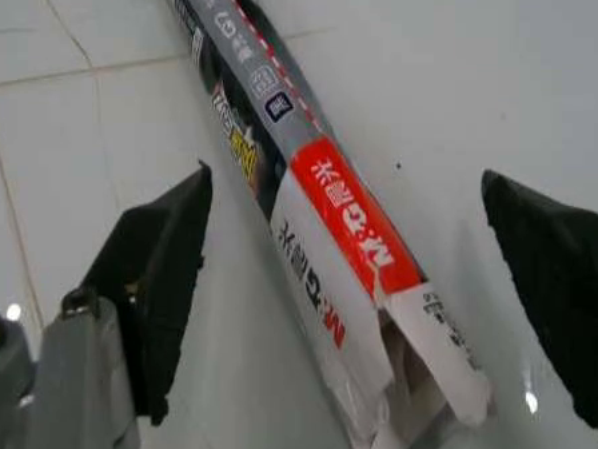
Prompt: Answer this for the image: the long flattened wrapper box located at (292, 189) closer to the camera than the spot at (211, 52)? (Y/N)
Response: Y.

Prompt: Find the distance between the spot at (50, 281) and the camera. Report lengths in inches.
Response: 5.7 in.

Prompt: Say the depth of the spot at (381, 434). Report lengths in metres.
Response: 0.107 m.

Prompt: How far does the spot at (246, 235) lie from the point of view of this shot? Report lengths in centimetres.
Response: 14.4 cm.

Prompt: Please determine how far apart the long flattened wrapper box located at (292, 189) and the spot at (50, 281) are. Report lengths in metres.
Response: 0.089 m.

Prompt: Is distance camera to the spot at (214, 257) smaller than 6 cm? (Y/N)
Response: N.

